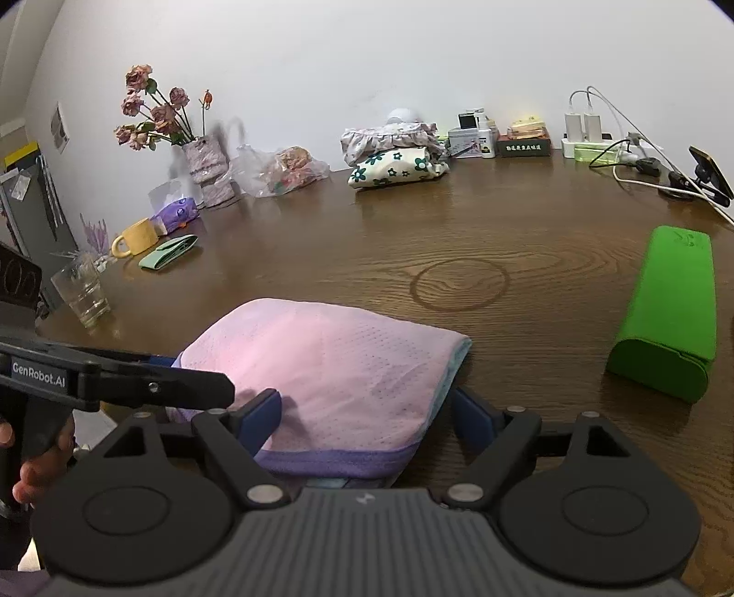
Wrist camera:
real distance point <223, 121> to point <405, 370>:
45.3 in
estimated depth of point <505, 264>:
10.4 in
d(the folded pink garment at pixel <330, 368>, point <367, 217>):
12.5 in
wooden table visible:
true
